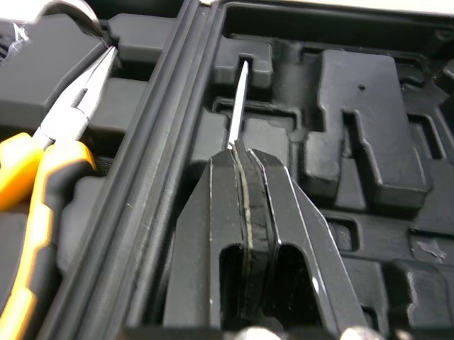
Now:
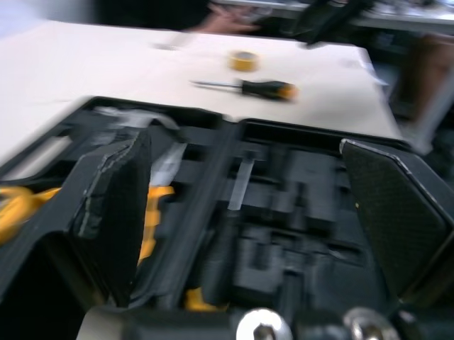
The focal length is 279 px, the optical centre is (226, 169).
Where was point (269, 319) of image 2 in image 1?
on the gripper
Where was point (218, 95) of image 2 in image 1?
out of view
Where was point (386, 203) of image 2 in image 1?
on the gripper
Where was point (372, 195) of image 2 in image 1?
on the gripper
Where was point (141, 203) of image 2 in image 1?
on the gripper
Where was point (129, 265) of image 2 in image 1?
on the gripper
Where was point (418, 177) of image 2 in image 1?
on the gripper
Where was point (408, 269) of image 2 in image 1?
on the gripper
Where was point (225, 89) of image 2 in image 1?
out of view
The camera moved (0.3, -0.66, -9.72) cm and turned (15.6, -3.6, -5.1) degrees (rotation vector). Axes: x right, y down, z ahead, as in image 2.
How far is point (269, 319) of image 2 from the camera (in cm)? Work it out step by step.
Same point in image 1: it moves with the camera, so can't triangulate
Depth by eye ~ 5.1 cm
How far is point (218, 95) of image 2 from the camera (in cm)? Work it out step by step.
Same point in image 1: out of view, so can't triangulate
Depth by eye ~ 44.4 cm
